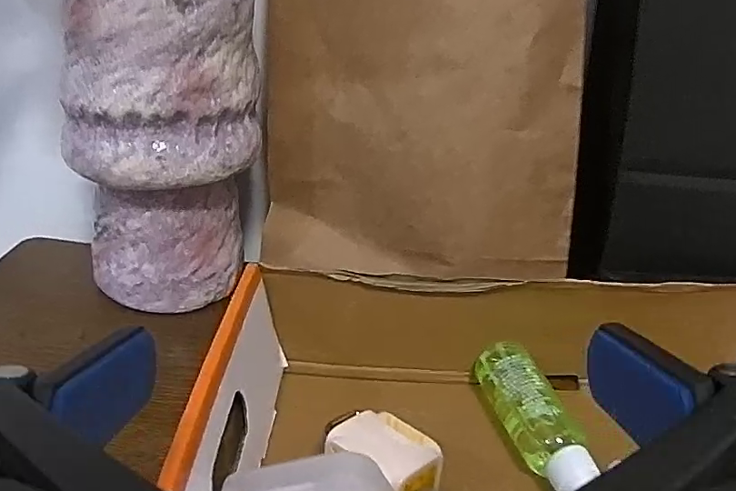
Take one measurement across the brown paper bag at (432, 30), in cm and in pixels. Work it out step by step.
Actual span ~ 20.6 cm
Edges: (267, 22), (584, 39)
Span in pixels = sqrt((584 - 267)**2 + (39 - 22)**2) = 317 px
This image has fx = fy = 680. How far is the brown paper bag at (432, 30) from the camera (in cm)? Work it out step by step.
Depth = focal length * actual span / span in pixels = 680 * 20.6 / 317 = 44.2 cm
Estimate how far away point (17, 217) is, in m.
0.551
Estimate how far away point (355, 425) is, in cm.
28.1
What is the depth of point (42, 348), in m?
0.376
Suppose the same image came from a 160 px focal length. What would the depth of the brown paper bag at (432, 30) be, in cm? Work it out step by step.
Depth = focal length * actual span / span in pixels = 160 * 20.6 / 317 = 10.4 cm
